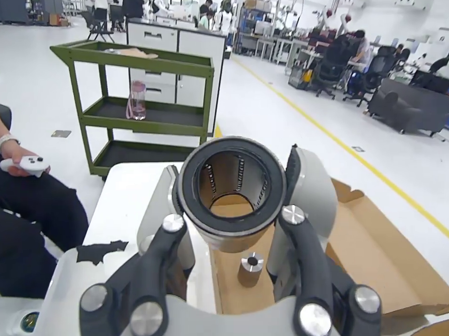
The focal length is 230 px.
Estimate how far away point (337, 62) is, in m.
3.777
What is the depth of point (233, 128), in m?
2.313
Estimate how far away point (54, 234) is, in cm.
66.3
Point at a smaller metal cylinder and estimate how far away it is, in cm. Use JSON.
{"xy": [251, 265], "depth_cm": 38.3}
